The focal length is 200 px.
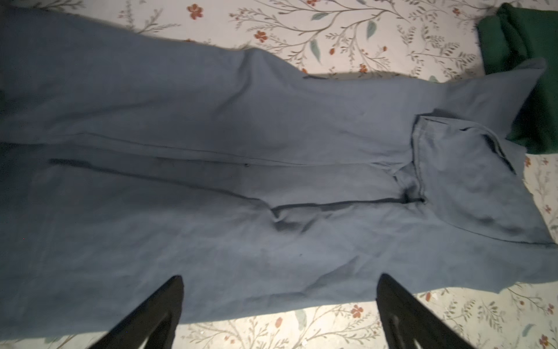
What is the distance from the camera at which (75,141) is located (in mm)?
173

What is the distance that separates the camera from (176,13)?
0.687ft

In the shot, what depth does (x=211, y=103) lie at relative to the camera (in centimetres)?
20.5

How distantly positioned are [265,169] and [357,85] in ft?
0.473

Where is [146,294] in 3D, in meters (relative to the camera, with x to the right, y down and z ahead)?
(-0.118, 0.099, 0.173)

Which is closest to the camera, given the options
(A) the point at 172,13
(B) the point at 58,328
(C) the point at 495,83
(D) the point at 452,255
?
(B) the point at 58,328

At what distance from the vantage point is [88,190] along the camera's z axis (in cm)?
17.1

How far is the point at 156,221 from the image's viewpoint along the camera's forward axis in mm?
181

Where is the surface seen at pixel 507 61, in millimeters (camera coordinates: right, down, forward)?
(356, -166, 305)

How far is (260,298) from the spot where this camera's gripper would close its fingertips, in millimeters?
118

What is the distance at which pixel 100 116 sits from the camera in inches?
7.04

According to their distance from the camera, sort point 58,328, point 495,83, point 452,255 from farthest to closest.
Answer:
point 495,83 → point 452,255 → point 58,328

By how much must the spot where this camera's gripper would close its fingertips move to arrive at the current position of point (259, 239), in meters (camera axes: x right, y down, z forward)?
(-0.019, 0.011, 0.105)

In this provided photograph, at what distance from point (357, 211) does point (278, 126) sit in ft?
0.423

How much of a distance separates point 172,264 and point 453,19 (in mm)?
511

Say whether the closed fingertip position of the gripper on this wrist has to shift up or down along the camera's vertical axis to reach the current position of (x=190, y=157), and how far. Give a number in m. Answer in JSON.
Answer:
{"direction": "up", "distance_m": 0.067}

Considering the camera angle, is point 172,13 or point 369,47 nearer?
point 172,13

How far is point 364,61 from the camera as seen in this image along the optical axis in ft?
0.866

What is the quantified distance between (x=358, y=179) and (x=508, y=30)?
0.339 meters

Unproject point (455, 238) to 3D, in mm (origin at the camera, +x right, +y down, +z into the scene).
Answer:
(217, 73, 240)

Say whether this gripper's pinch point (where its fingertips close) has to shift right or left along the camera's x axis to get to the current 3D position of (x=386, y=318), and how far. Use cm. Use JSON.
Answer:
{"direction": "right", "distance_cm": 4.8}

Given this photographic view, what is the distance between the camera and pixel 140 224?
0.583 ft

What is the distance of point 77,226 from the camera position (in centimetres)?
16.6

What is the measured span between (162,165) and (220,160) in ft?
0.179

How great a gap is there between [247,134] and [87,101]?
5.76 inches

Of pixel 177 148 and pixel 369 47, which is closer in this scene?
pixel 177 148
